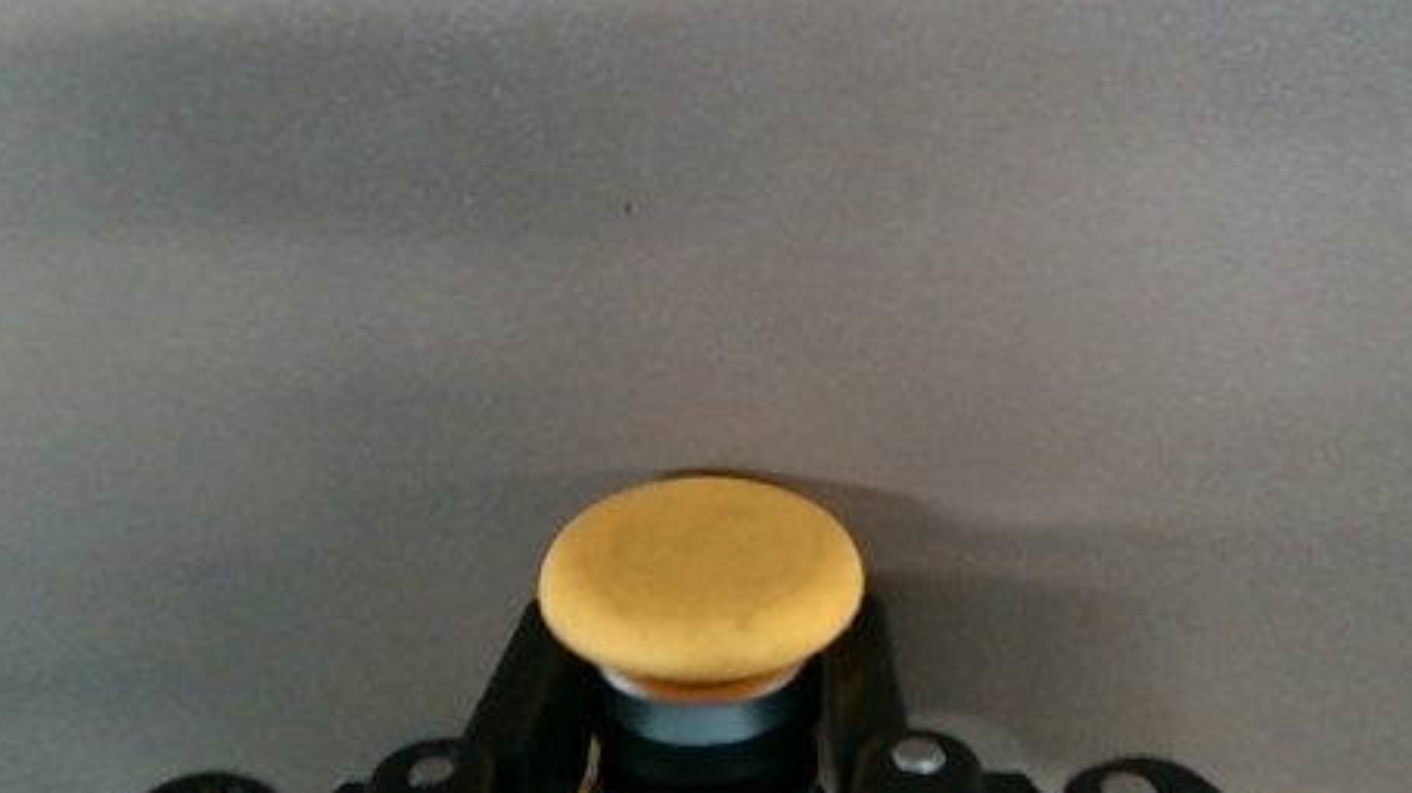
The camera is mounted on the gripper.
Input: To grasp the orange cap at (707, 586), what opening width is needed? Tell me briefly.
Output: Around 3.8 cm across.
